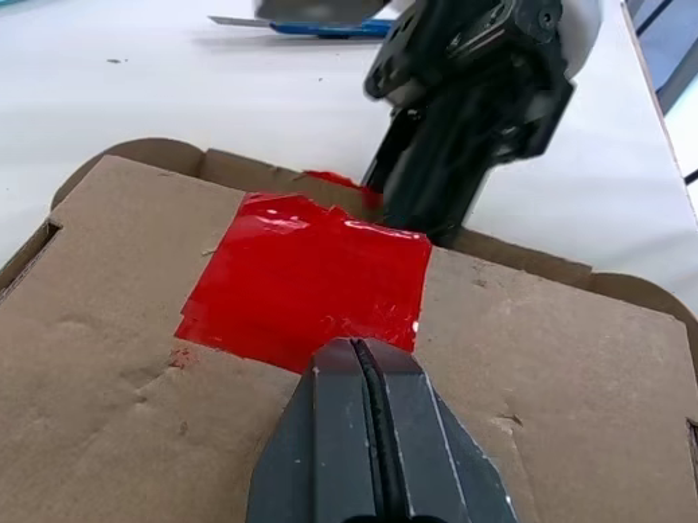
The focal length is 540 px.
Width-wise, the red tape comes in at 4.8 cm.
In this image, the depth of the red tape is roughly 11.9 cm.
